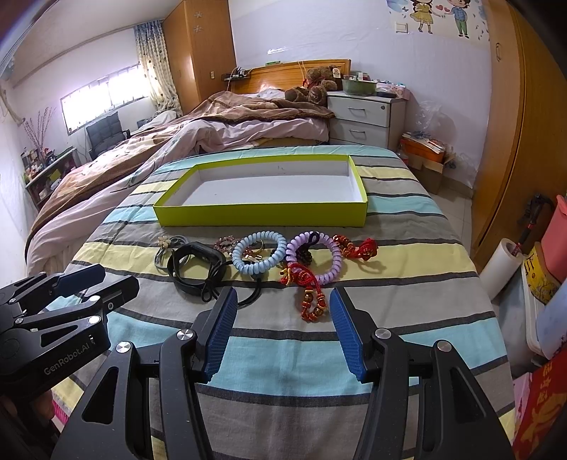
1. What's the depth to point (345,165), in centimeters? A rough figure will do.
From the lens, point (345,165) is about 34 cm away.
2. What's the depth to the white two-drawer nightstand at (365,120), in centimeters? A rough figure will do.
From the lens, the white two-drawer nightstand at (365,120) is about 103 cm away.
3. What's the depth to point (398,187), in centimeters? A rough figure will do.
From the lens, point (398,187) is about 30 cm away.
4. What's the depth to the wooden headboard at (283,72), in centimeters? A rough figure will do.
From the lens, the wooden headboard at (283,72) is about 157 cm away.
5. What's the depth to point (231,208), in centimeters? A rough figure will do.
From the lens, point (231,208) is about 25 cm away.
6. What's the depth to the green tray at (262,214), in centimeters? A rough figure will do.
From the lens, the green tray at (262,214) is about 25 cm away.
